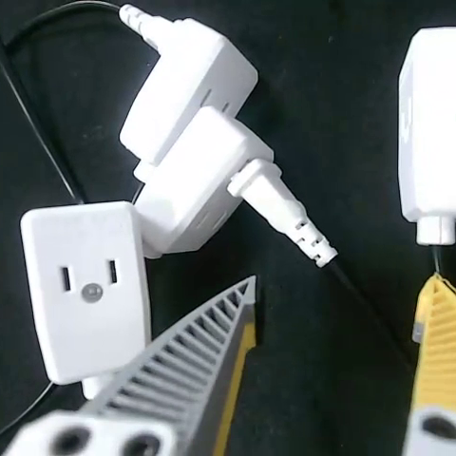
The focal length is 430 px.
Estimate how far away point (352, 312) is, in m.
0.14
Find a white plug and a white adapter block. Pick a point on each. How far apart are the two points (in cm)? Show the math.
White plug: pixel (85, 268), depth ≈ 12.0 cm
White adapter block: pixel (184, 203), depth ≈ 13.5 cm
Gap across the image ≈ 3.0 cm
Depth gap = 13.5 − 12.0 = 1.5 cm
Straight-line distance = √(gap across the image² + depth gap²) = √(3.0² + 1.5²) = 3.4 cm
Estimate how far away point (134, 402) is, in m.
0.08
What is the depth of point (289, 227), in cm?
13.4
